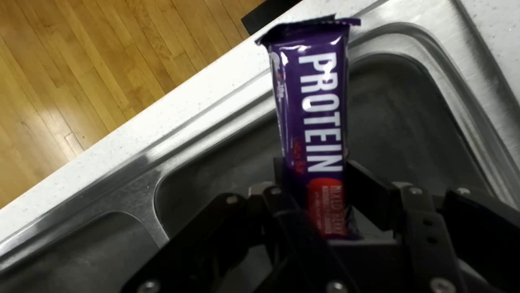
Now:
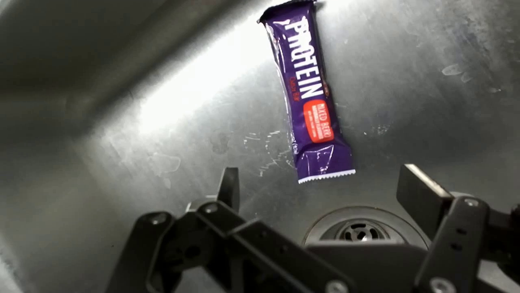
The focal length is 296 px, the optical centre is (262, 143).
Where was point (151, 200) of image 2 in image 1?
hidden
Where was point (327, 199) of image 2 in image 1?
hidden
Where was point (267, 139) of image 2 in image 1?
hidden
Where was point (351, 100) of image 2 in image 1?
hidden
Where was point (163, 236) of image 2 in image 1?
on the gripper
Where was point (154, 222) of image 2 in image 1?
on the gripper
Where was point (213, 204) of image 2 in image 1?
on the gripper
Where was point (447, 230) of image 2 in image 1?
on the gripper
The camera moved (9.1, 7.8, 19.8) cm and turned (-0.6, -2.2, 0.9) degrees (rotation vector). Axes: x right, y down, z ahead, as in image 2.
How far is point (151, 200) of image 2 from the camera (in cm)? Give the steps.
In image 1: hidden, so can't triangulate
Depth: about 30.6 cm
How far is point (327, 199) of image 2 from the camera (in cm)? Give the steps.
In image 1: hidden, so can't triangulate
Depth: about 26.6 cm
